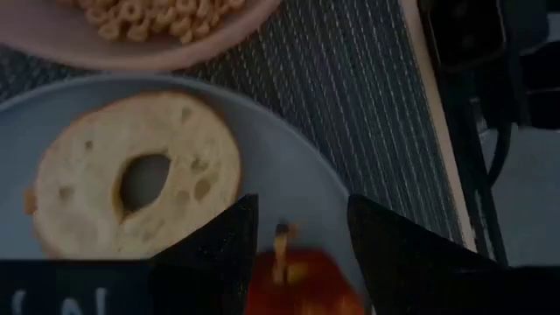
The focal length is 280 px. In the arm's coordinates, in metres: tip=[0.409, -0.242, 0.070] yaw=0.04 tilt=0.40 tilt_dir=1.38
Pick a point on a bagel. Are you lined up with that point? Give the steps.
Bagel: at (136, 176)
Where the gripper would land: (289, 196)
Offset right in the image ≈ -0.087 m
Offset up in the image ≈ 0.012 m
Image right, in the arm's axes = (cos(yaw), sin(yaw)) = (cos(0.04), sin(0.04)) = (0.999, 0.040)
Image up, in the arm's axes = (-sin(yaw), cos(yaw)) = (-0.040, 0.999)
Move = offset right · image right + offset up · image up = -0.087 · (0.999, 0.040) + 0.012 · (-0.040, 0.999) = (-0.087, 0.009) m
New position = tip + move = (0.409, -0.242) + (-0.087, 0.009) = (0.322, -0.233) m
Distance to move = √((-0.087)² + 0.009²) = 0.087 m
Lined up (within 0.02 m)? 0.087 ≥ 0.02, so no
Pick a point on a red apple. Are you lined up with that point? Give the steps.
Red apple: at (297, 284)
Where the gripper would land: (289, 196)
Offset right in the image ≈ 0.001 m
Offset up in the image ≈ -0.045 m
Image right, in the arm's axes = (cos(yaw), sin(yaw)) = (cos(0.04), sin(0.04)) = (0.999, 0.040)
Image up, in the arm's axes = (-sin(yaw), cos(yaw)) = (-0.040, 0.999)
Move = offset right · image right + offset up · image up = 0.001 · (0.999, 0.040) + (-0.045) · (-0.040, 0.999) = (0.003, -0.045) m
New position = tip + move = (0.409, -0.242) + (0.003, -0.045) = (0.412, -0.287) m
Distance to move = √(0.003² + (-0.045)²) = 0.045 m
Lined up (within 0.02 m)? 0.045 ≥ 0.02, so no
